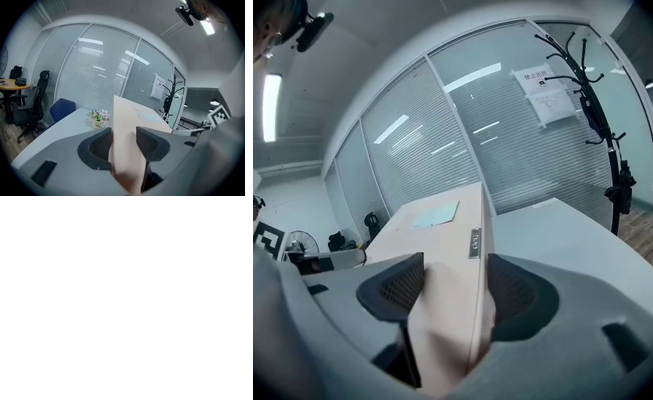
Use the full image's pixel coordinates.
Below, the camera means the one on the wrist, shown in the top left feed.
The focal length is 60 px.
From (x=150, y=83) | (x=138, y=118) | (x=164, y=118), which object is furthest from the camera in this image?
(x=150, y=83)

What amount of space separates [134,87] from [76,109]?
92.1 cm

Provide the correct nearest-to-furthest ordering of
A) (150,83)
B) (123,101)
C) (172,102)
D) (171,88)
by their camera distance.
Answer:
(123,101) < (150,83) < (171,88) < (172,102)

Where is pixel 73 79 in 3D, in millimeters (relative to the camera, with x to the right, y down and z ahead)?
(-741, -276, 676)

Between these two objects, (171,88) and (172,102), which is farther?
(172,102)

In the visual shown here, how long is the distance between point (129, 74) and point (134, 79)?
0.12m

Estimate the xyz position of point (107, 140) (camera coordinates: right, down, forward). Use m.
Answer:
(-0.029, 0.078, 0.090)

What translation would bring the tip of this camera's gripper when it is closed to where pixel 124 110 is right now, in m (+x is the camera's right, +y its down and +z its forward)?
(-0.004, -0.017, 0.047)

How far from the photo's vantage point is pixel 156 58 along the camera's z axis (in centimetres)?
97.4

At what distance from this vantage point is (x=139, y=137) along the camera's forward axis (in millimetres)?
98

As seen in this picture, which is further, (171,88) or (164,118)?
(171,88)

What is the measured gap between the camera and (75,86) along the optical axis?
0.70 metres

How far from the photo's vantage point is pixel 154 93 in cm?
101.5

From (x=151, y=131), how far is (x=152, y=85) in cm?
108.2

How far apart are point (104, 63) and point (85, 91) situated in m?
0.50

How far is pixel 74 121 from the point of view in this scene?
1.290ft

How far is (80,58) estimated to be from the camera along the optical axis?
2.171ft

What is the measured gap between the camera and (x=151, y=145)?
6.4 centimetres

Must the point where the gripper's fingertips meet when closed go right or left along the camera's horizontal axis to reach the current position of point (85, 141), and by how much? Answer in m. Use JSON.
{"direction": "left", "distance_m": 0.054}

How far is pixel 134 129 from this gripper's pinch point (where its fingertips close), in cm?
3.0

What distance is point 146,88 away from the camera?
97.9cm

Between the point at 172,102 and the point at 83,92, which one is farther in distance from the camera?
the point at 172,102

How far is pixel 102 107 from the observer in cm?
82.8

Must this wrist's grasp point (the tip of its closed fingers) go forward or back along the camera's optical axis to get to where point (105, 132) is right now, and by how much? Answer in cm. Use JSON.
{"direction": "back", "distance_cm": 2.2}

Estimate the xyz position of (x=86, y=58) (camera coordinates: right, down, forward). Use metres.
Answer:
(-0.549, -0.600, 0.692)

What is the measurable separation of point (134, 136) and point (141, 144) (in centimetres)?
2.5

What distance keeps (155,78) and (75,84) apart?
4.506 feet
